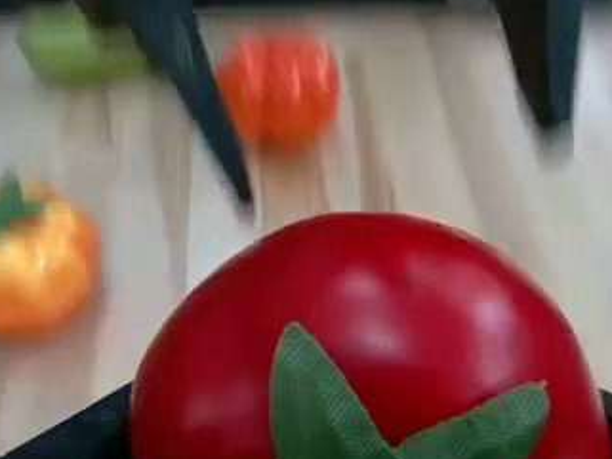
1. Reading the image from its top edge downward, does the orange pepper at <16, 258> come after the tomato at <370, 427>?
no
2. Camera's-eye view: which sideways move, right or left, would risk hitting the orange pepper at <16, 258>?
left
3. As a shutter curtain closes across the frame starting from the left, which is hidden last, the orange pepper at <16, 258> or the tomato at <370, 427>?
the tomato
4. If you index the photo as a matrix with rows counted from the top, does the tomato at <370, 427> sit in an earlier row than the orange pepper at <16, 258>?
no
